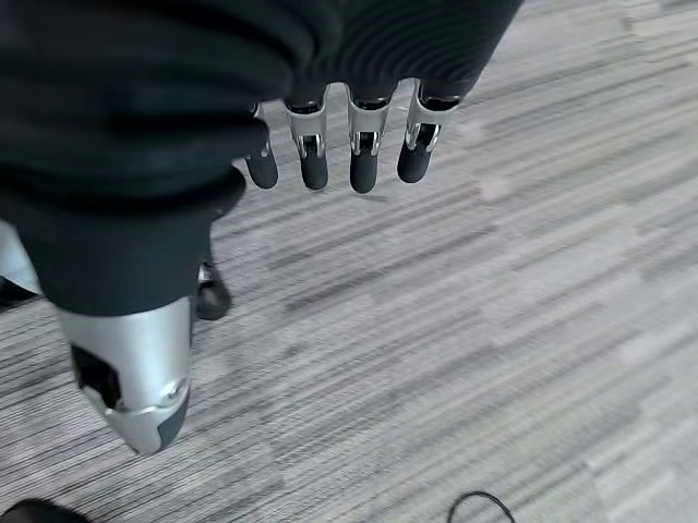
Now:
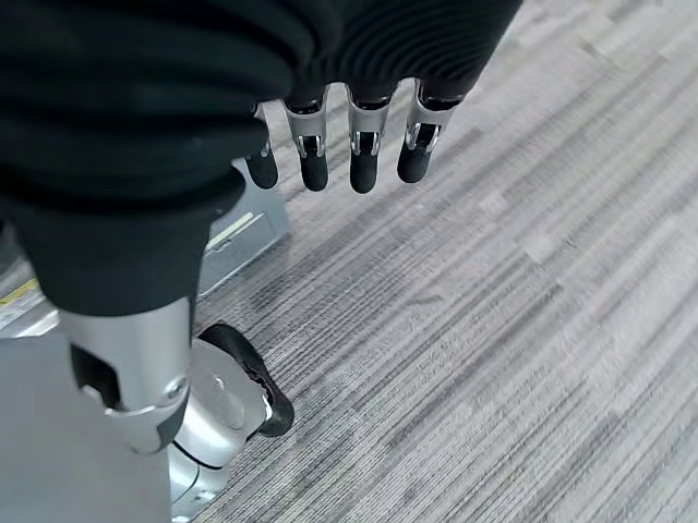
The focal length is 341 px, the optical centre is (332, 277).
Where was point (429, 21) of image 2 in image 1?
on the gripper
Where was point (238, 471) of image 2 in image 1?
hidden
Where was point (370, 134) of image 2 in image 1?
on the gripper
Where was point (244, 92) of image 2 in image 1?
on the gripper
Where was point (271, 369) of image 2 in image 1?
hidden
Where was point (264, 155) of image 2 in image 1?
on the gripper
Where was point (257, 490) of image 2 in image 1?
hidden
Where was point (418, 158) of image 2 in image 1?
on the gripper
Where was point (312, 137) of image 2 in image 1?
on the gripper
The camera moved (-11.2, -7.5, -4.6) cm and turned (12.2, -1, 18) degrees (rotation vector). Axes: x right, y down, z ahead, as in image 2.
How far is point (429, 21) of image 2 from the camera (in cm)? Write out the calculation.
In image 1: it moves with the camera, so can't triangulate
Depth ≈ 6.6 cm
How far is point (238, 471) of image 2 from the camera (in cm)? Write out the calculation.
In image 1: hidden, so can't triangulate
Depth ≈ 47.8 cm
